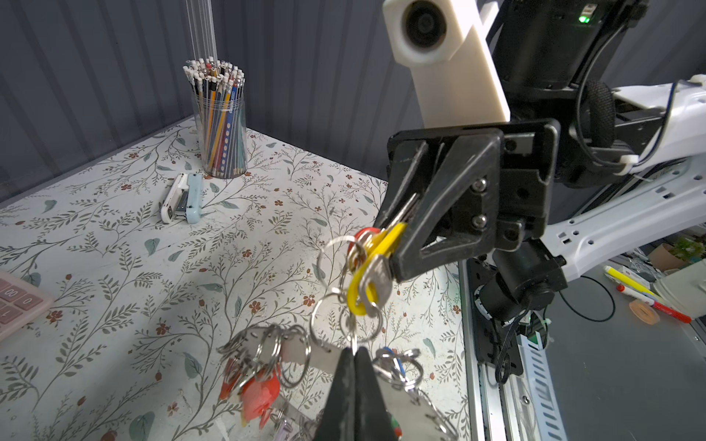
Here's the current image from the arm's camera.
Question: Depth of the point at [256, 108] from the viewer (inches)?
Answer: 26.8in.

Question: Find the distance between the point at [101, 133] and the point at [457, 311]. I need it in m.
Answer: 0.732m.

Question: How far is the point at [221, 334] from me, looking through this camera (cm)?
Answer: 31.4cm.

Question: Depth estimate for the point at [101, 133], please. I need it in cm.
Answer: 47.6cm.

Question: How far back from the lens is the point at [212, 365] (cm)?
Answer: 29.0cm.

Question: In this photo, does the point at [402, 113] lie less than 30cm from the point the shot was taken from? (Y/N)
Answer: N.

